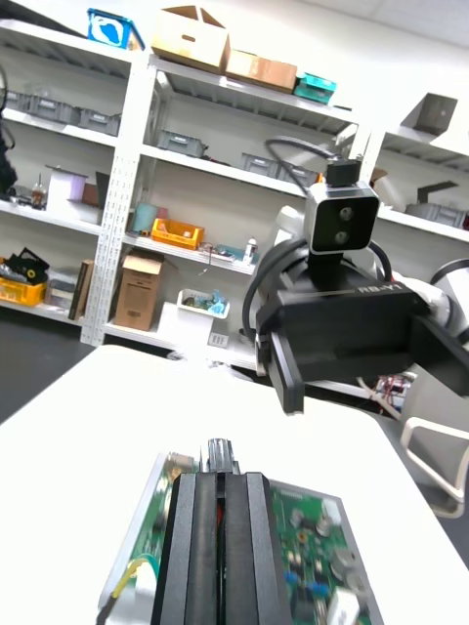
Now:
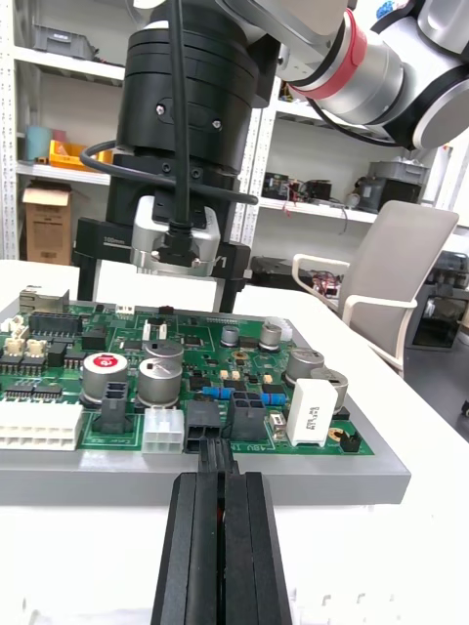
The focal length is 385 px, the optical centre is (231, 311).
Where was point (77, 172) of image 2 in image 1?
[172, 247]
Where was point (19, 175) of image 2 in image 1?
[123, 244]
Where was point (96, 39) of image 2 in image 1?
[207, 139]
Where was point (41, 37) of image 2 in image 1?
[165, 139]
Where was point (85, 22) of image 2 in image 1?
[201, 125]
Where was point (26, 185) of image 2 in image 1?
[127, 251]
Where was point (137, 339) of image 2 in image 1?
hidden
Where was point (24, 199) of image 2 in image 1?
[124, 265]
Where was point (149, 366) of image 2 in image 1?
hidden
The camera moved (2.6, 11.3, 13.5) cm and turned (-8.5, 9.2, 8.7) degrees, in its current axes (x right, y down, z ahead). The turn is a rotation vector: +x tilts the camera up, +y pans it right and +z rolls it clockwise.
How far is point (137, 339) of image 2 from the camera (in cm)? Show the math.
In image 1: hidden, so can't triangulate
Depth by eye ≈ 22.5 cm
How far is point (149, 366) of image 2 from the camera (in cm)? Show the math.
In image 1: hidden, so can't triangulate
Depth by eye ≈ 17.0 cm
